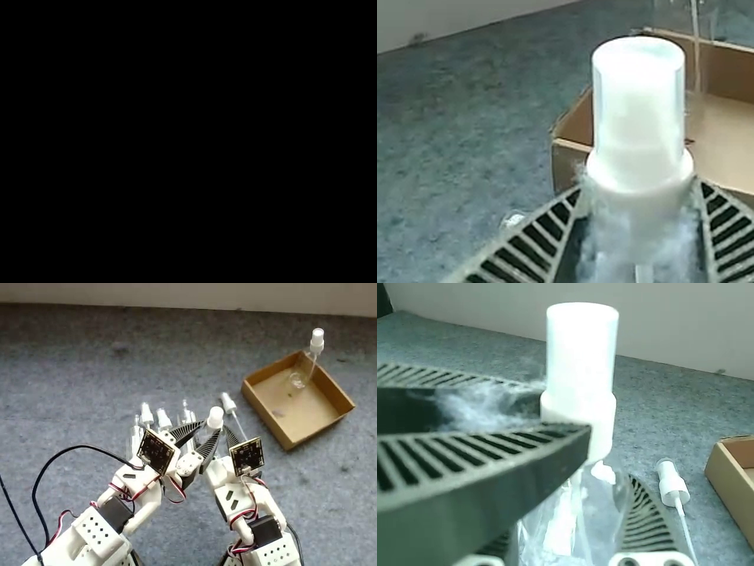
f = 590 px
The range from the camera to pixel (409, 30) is 49.3 centimetres.
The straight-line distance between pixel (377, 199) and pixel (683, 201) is 26.5 centimetres.
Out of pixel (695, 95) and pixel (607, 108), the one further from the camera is pixel (695, 95).
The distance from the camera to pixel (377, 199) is 35.1 centimetres.
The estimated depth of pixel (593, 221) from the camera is 12.3 centimetres.
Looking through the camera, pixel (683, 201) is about 12.1 centimetres away.
